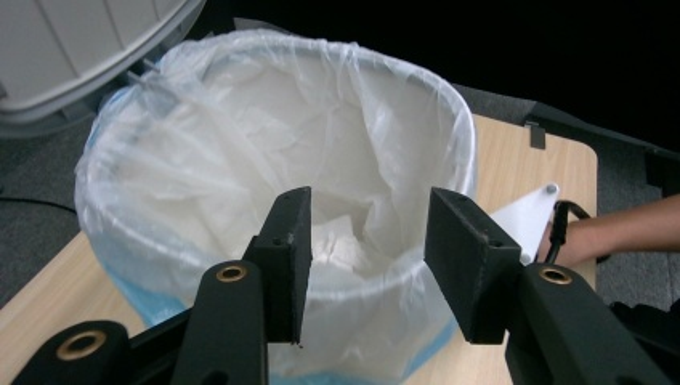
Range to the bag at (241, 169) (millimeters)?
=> That's 310mm.
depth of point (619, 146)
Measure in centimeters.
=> Depth: 138.2cm.
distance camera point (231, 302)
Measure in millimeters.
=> Estimated at 60mm.
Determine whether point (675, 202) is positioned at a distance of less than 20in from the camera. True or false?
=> True.
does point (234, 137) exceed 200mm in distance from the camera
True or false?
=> True.
